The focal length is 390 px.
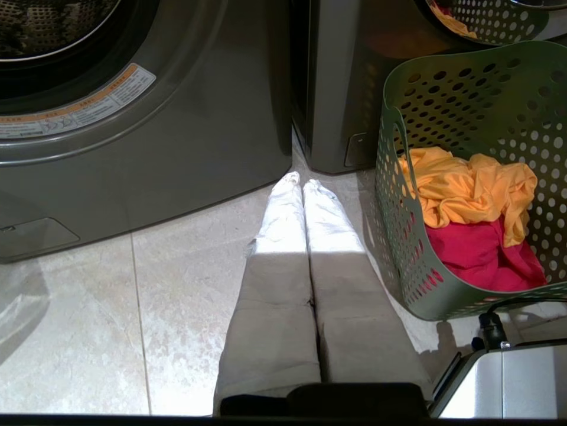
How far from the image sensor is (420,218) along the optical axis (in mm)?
460

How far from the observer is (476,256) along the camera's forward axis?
2.078 feet

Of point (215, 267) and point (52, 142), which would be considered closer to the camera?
point (52, 142)

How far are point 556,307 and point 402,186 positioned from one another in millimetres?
441

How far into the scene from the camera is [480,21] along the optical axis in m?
0.550

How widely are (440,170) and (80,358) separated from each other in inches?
29.09

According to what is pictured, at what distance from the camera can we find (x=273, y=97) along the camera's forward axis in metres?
0.614

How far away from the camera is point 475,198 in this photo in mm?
638

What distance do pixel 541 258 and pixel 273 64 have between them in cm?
54.2

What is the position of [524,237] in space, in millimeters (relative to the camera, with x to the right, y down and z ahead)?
(389, 40, 642)

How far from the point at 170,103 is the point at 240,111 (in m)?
0.113

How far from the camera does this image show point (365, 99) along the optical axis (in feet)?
2.106

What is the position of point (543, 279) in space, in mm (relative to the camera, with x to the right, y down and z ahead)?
(420, 108, 642)

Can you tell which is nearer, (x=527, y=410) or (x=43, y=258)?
(x=527, y=410)

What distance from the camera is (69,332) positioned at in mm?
713

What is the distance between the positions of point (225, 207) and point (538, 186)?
57.5 cm

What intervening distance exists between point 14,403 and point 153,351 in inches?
10.24

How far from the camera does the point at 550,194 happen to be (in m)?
0.642

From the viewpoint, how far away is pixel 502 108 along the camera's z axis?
690 mm

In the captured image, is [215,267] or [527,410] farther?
[215,267]

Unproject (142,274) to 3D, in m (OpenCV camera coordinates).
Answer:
(-0.286, 0.122, 0.762)
